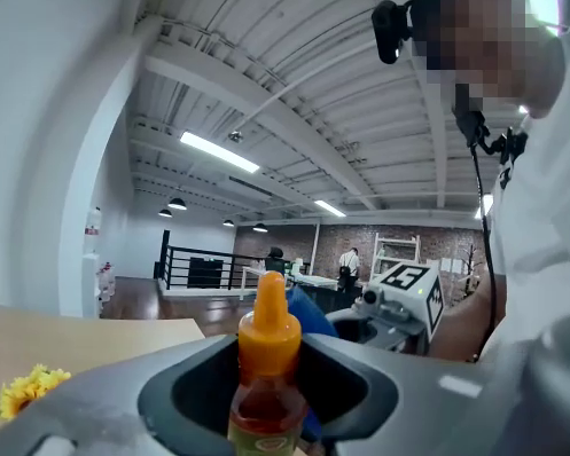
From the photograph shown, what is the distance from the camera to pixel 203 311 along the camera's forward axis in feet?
7.82

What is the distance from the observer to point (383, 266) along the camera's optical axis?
13.004ft

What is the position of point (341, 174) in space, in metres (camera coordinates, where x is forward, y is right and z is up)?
(2.800, 0.928, 0.878)

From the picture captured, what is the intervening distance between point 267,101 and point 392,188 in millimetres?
3292

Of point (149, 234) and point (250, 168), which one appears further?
point (149, 234)

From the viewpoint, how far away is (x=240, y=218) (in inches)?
214.54

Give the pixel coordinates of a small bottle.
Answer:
(265,391)

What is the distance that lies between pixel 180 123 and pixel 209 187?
247.1 centimetres

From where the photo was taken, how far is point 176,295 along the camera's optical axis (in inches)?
106.76

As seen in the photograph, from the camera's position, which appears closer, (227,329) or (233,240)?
(227,329)

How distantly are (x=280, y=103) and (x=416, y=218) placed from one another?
13.080 ft

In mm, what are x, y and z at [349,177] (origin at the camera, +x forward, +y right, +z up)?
(2985, 1133, 901)

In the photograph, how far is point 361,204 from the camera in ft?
15.12

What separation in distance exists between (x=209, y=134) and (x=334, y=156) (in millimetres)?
2069

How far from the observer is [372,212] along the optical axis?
13.912 ft

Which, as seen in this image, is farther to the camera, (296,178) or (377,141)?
(296,178)

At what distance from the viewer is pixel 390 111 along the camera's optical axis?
1747 millimetres

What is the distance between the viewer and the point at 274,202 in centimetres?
509.1
